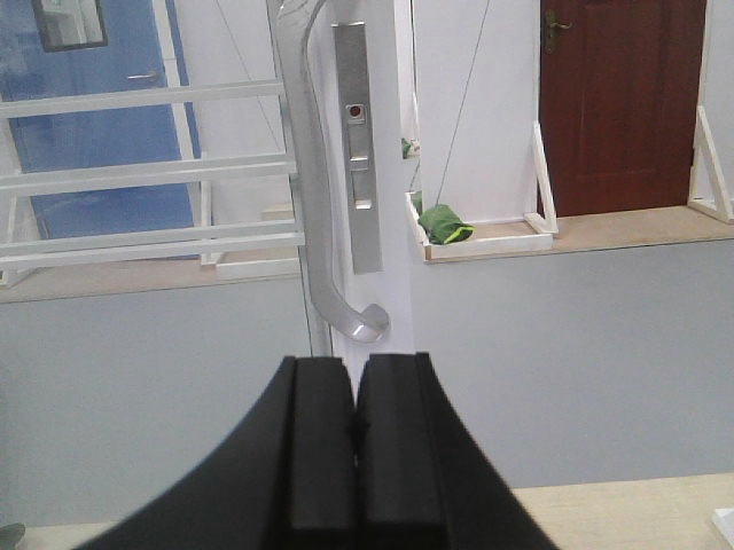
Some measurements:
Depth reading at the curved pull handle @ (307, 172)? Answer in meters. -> 0.471
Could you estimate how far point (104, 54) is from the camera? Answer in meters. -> 0.493
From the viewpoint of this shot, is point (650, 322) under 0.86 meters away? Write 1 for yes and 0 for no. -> 0
